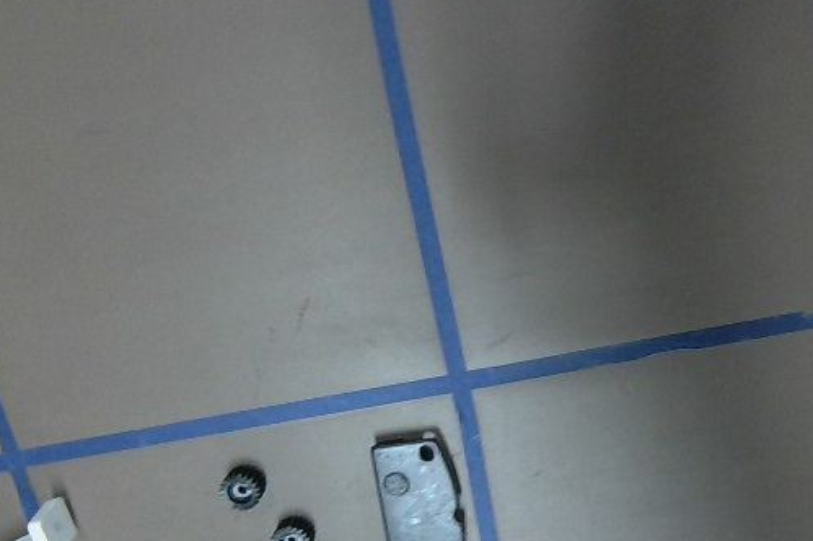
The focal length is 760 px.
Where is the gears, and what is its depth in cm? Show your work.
Position in the image: (241, 484)
Endpoints: (230, 501), (260, 471)
Apparent span = √((260 − 230)² + (501 − 471)²) = 42 px
Physical span ≈ 2.2 cm
Depth = focal length × physical span / apparent span = 760 × 2.2 / 42 = 39.8 cm
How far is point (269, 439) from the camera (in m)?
0.399
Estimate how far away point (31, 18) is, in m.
0.341
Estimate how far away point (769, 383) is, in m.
0.391
